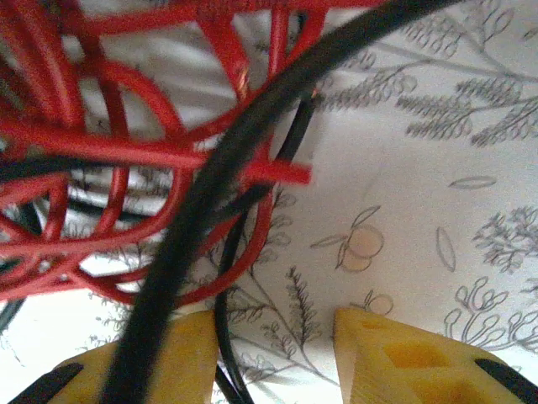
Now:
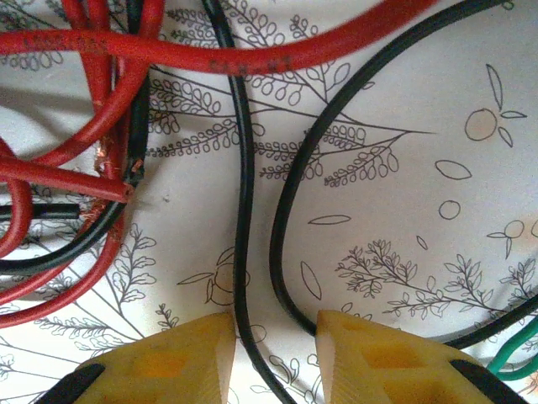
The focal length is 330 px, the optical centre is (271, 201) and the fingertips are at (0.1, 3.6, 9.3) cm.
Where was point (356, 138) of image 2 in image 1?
[511, 92]
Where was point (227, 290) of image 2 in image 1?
[359, 255]
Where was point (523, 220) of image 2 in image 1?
out of view
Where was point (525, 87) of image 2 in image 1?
out of view
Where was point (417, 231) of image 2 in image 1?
out of view
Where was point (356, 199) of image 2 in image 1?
[503, 159]
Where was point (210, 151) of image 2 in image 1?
[360, 105]
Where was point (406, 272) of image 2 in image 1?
out of view
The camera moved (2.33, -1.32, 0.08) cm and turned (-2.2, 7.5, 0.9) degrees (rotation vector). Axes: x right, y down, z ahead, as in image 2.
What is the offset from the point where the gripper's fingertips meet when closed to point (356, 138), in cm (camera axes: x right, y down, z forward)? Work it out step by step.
In image 1: (511, 92)
Lens distortion: small
Corrected for the turn = (511, 92) rotated by (2.2, -7.5, -0.9) degrees = (451, 84)
Disparity in x = 451 - 356 = 95 px
Pixels from centre = 451 - 271 = 180 px
Depth = (focal length · move right - pixels from centre · move ahead) / disparity = (330 · 2.33 - 180 · 0.08) / 95 = (768.9 - 14.4) / 95 = 754.5 / 95 = 7.9 cm
Right of the camera = (x - centre x) · depth / focal length = (356 - 271) · 7.9 / 330 = 2.0 cm
Down from the camera = (y - centre y) · depth / focal length = (138 - 201) · 7.9 / 330 = -1.5 cm
From the fingertips = (right, down, depth) - fingertips = (2.0, -1.5, 7.9) - (0.1, 3.6, 9.3) = (1.9, -5.1, -1.4) cm
Is that point where the fingertips would close? no
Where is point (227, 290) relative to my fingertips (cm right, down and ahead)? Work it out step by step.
In image 1: (359, 255)
Lens distortion: small
Corrected for the turn = (359, 255) rotated by (2.2, -7.5, -0.9) degrees = (314, 240)
Disparity in x = 314 - 227 = 87 px
Pixels from centre = 314 - 271 = 43 px
Depth = (focal length · move right - pixels from centre · move ahead) / disparity = (330 · 2.33 - 43 · 0.08) / 87 = (768.9 - 3.44) / 87 = 765.46 / 87 = 8.8 cm
Right of the camera = (x - centre x) · depth / focal length = (227 - 271) · 8.8 / 330 = -1.2 cm
Down from the camera = (y - centre y) · depth / focal length = (290 - 201) · 8.8 / 330 = 2.4 cm
From the fingertips = (right, down, depth) - fingertips = (-1.2, 2.4, 8.8) - (0.1, 3.6, 9.3) = (-1.3, -1.2, -0.5) cm
Is that point where the fingertips would close? maybe
